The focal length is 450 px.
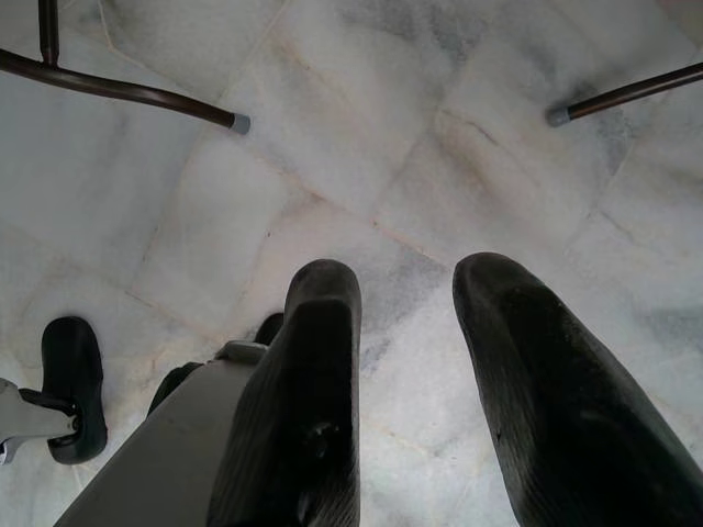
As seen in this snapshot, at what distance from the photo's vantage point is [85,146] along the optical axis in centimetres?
62.3

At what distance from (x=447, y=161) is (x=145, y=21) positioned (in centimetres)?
47.7

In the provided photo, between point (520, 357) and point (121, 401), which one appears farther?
point (121, 401)

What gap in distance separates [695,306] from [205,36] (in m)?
0.830

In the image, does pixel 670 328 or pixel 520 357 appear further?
pixel 670 328

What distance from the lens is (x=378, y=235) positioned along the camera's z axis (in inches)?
25.36

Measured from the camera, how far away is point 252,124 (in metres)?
0.638

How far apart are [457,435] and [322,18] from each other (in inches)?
25.19

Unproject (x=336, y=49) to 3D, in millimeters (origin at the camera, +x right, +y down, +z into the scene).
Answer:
(-22, -305, 646)

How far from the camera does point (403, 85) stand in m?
0.652

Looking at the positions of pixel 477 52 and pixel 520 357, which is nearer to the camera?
pixel 520 357

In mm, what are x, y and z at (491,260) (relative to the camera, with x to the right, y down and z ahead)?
(29, 0, 93)

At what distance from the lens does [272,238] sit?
635mm

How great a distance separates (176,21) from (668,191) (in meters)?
0.773

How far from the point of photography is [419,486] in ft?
2.098

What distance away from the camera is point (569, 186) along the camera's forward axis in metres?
0.665

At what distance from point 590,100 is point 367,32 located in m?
0.335

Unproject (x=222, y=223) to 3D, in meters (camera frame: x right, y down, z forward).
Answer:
(-0.184, -0.050, 0.633)

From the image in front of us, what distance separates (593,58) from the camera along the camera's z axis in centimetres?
67.0

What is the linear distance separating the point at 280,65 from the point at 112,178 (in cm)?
28.9

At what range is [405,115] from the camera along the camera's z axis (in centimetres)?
65.1
